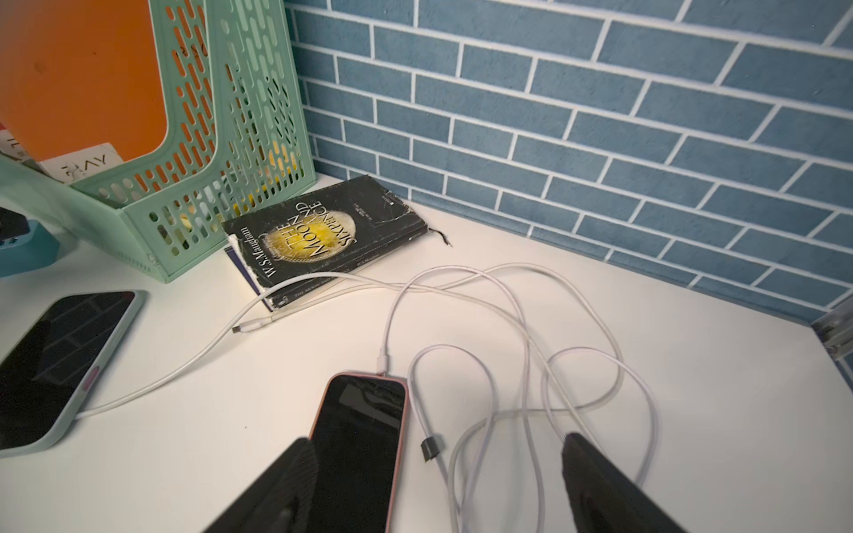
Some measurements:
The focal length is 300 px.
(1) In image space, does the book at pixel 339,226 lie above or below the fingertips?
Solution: above
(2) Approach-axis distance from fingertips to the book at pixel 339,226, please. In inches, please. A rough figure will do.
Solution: approx. 13 in
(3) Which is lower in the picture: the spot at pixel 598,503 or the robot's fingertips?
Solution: the spot at pixel 598,503
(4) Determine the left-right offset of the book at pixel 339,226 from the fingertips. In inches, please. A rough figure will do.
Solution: left by 5 in
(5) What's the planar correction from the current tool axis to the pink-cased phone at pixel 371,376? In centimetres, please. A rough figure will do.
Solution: left by 6 cm; down by 12 cm
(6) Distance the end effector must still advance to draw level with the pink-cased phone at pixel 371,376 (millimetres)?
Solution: approx. 152 mm
